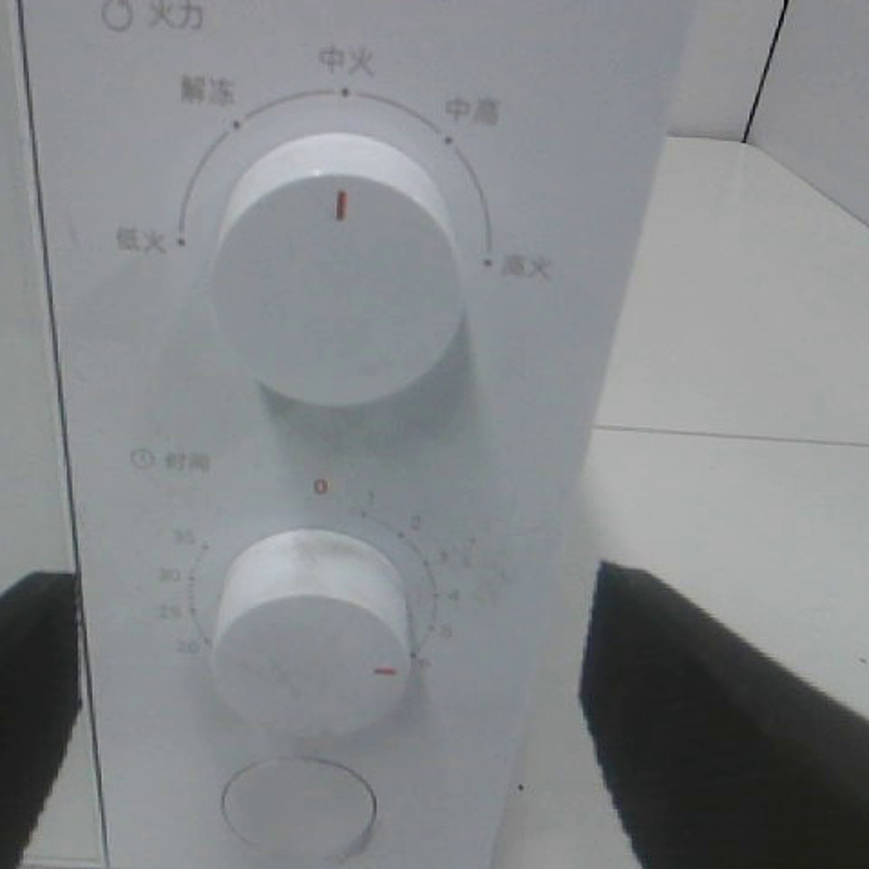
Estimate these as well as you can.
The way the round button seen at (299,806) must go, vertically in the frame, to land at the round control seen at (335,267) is up.
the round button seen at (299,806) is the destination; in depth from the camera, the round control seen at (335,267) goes farther
